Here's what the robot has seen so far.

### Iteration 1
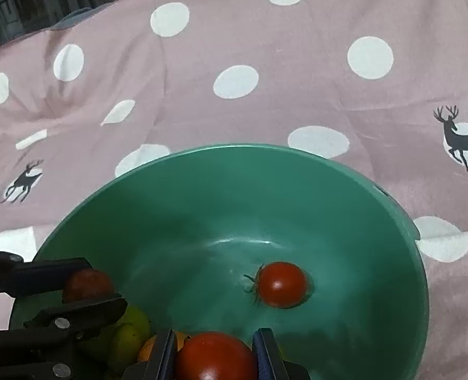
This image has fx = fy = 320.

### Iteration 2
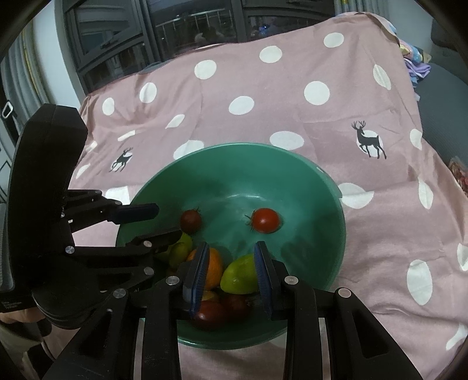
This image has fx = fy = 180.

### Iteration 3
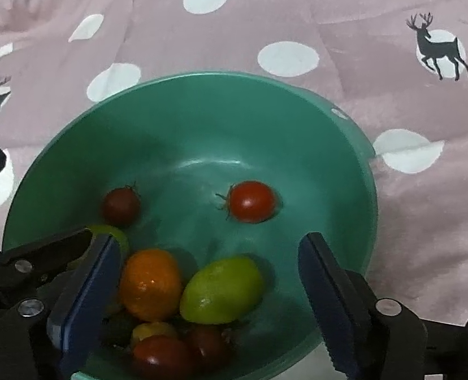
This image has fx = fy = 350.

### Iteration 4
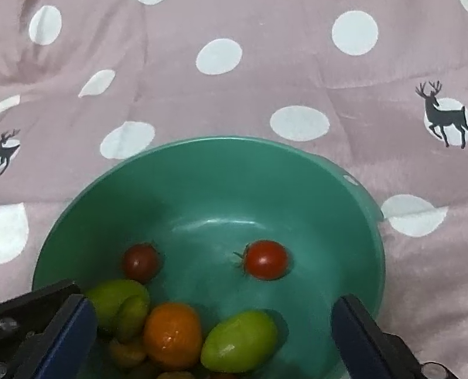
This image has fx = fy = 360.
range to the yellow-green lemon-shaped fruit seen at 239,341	19.9 cm
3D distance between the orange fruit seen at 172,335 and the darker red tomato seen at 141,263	7.7 cm
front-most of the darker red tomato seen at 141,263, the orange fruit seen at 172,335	the orange fruit
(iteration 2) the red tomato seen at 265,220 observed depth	19.8 cm
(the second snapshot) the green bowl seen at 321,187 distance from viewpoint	15.2 cm
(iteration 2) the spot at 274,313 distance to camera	6.5 cm
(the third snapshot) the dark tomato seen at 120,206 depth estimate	24.3 cm
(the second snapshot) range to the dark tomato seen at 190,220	21.9 cm
